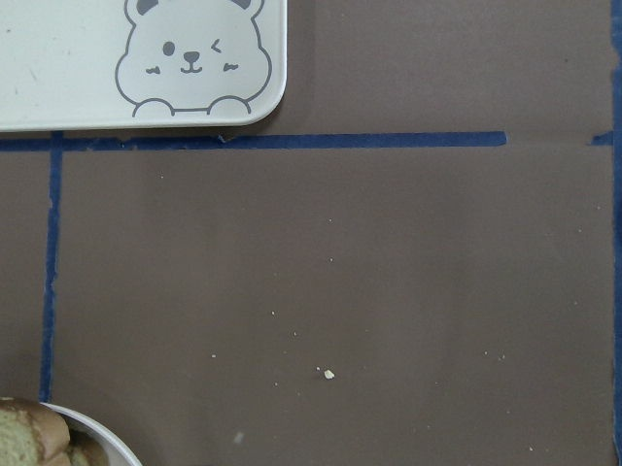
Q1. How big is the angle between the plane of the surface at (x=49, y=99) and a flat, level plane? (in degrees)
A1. 1

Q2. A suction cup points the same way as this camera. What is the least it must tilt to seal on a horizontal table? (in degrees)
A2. 7

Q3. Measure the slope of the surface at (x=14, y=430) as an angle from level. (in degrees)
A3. 13

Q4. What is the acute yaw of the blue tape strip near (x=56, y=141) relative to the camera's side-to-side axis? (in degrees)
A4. 89

